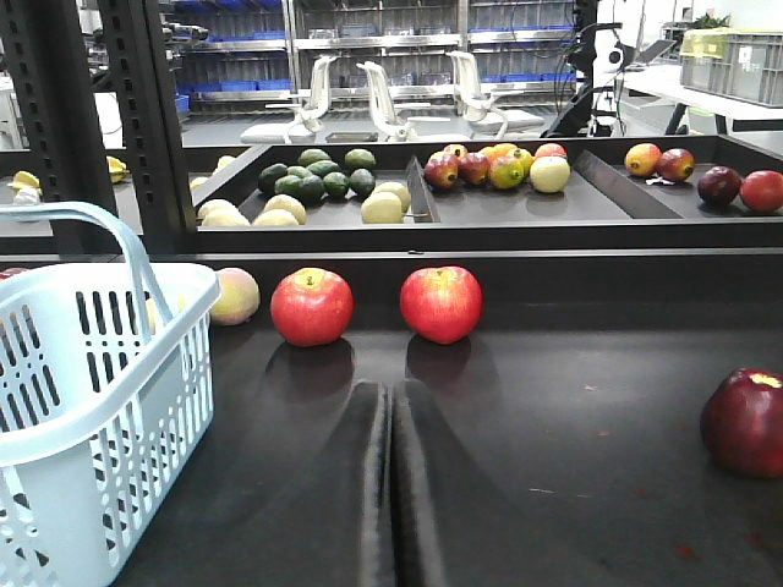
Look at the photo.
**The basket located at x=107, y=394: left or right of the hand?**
left

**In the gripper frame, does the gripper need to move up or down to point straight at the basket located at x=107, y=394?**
down

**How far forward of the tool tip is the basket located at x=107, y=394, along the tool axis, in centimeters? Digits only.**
21.7

